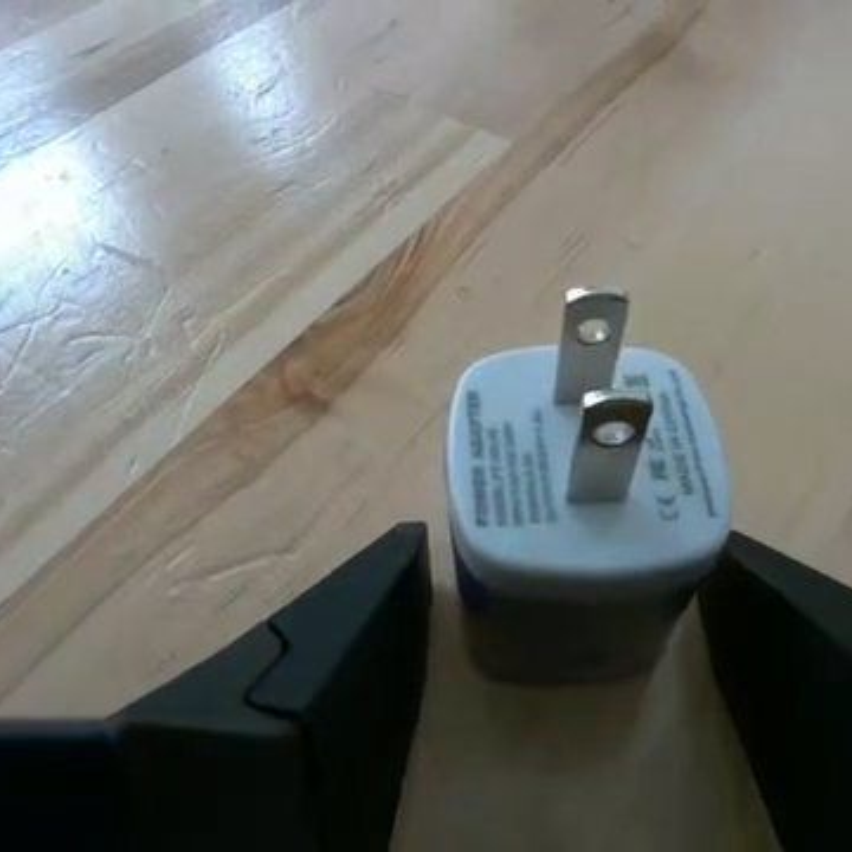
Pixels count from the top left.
What's the distance from the claw tips to the white plug adapter at (583, 483)? Use a full sentence. Answer: The distance from the fingertips to the white plug adapter at (583, 483) is 3.8 centimeters.
